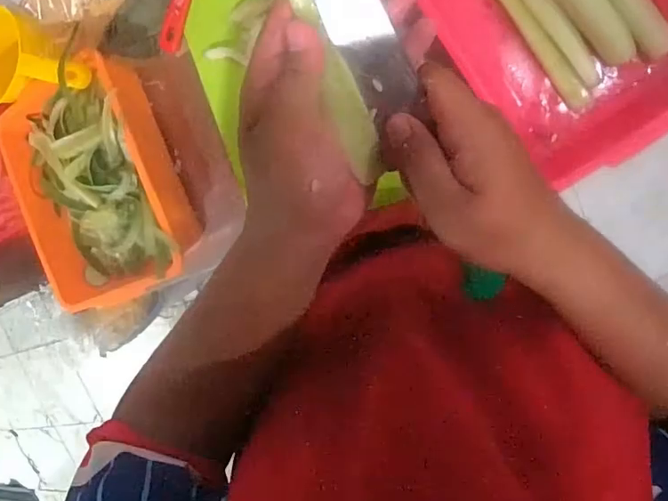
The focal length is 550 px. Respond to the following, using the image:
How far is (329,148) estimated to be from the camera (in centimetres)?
28.0

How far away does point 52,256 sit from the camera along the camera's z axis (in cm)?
70.2

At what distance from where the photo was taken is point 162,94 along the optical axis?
0.662 meters

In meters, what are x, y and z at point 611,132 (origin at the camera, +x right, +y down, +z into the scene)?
(0.272, -0.106, 0.473)

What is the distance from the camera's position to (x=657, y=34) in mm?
442

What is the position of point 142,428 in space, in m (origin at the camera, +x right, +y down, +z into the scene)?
(-0.131, 0.128, 0.352)

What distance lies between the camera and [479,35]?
516 mm

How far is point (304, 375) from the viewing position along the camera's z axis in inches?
12.61

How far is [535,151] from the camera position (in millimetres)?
531

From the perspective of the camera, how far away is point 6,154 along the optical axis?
0.661 m

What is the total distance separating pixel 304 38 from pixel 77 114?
1.497ft

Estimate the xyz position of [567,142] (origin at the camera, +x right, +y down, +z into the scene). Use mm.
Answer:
(237, -103, 509)

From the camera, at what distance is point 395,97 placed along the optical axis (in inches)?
11.03
